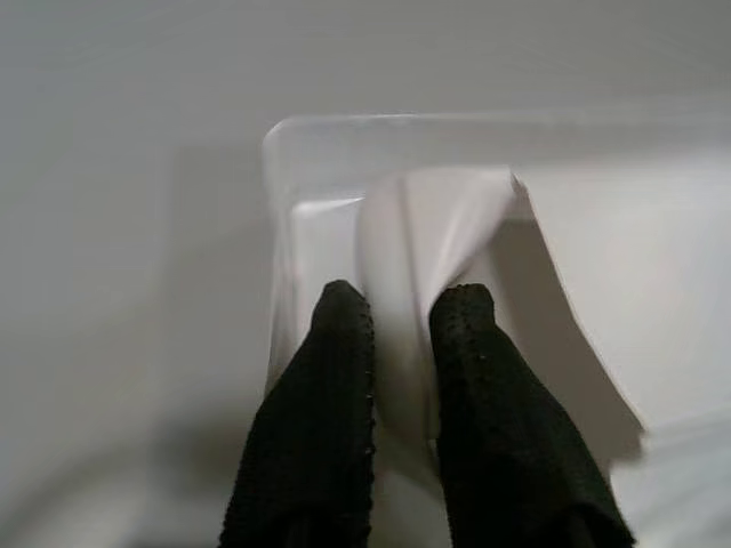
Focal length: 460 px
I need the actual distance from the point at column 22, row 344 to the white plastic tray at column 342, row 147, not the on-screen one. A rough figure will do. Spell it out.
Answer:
ninety-two millimetres
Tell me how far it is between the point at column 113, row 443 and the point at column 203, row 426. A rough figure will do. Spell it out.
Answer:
eighteen millimetres
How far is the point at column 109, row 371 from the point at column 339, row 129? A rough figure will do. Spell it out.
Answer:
eighty-eight millimetres
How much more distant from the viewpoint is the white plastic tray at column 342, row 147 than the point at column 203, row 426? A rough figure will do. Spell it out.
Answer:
thirty-eight millimetres
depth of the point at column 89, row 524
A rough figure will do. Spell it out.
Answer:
eighty-seven millimetres
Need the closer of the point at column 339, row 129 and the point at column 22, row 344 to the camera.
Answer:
the point at column 22, row 344
